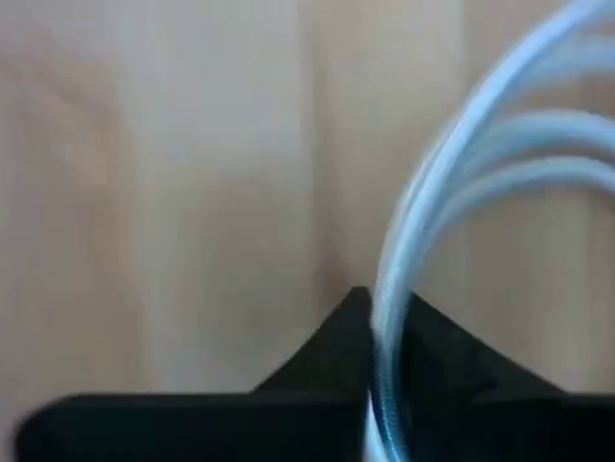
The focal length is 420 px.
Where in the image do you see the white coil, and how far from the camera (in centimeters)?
(382, 353), 8.6 centimeters

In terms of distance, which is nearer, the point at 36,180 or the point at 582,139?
the point at 36,180

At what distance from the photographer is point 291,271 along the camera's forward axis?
0.112 m

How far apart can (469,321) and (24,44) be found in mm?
132

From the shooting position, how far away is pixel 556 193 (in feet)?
0.407

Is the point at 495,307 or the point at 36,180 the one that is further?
the point at 495,307

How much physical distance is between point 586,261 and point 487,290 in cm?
3.8

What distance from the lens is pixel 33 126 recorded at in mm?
97

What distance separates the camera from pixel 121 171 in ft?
0.333

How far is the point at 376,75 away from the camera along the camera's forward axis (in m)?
0.113

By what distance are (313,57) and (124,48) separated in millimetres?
45

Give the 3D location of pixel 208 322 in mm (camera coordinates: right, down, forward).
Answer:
(-25, 23, 108)

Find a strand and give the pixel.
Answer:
(377, 308)

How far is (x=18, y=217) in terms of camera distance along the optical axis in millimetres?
98

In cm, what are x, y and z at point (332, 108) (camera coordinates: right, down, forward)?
(0.7, -3.3, 11.1)

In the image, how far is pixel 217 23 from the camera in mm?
103

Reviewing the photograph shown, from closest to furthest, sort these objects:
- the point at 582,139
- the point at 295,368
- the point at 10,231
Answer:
the point at 295,368 → the point at 10,231 → the point at 582,139

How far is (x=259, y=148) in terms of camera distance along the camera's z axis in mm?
108

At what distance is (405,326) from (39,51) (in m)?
0.100
